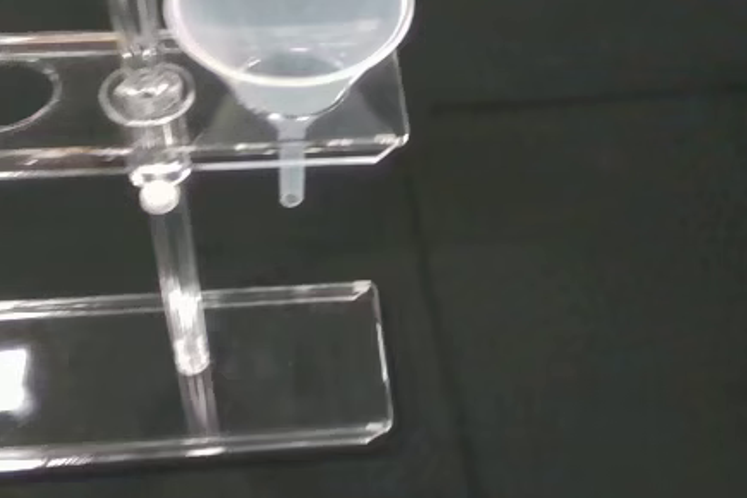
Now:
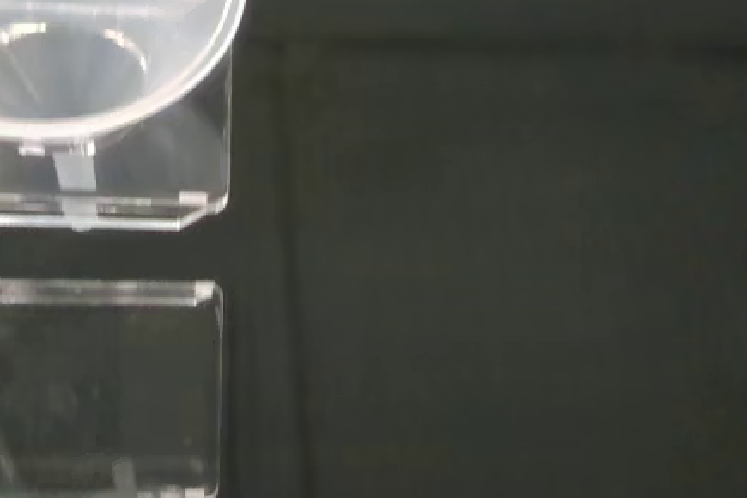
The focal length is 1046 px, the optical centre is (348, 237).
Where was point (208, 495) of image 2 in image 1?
[385, 427]
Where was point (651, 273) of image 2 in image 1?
[719, 256]
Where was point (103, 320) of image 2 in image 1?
[288, 314]
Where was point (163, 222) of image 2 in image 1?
[365, 158]
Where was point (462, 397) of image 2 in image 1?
[574, 353]
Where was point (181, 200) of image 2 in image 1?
[376, 140]
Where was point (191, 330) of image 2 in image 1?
[354, 316]
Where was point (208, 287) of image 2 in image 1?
[365, 285]
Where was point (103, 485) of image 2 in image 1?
[301, 426]
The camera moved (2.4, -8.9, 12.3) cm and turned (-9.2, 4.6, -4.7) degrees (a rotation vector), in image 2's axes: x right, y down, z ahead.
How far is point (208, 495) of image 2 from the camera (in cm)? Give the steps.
In image 1: (385, 427)
Lens distortion: small
With the camera's turn undone = (385, 427) rotated by (9.2, -4.6, 4.7) degrees = (292, 256)
Shift in y = 256 - 495 = -239 px
Pixels from centre = 256 - 237 = 19 px
Depth = (focal length × move down - pixels from centre × move ahead) / shift = (1046 × (-8.9) - 19 × 12.3) / (-239) = (-9309.4 - 233.7) / (-239) = -9543.1 / (-239) = 39.9 cm
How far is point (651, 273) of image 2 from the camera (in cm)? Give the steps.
In image 1: (719, 256)
Lens distortion: small
With the camera's turn undone = (719, 256) rotated by (9.2, -4.6, 4.7) degrees = (633, 115)
Shift in y = 115 - 273 = -158 px
Pixels from centre = 115 - 237 = -122 px
Depth = (focal length × move down - pixels from centre × move ahead) / shift = (1046 × (-8.9) - (-122) × 12.3) / (-158) = (-9309.4 - (-1500.6)) / (-158) = -7808.8 / (-158) = 49.4 cm
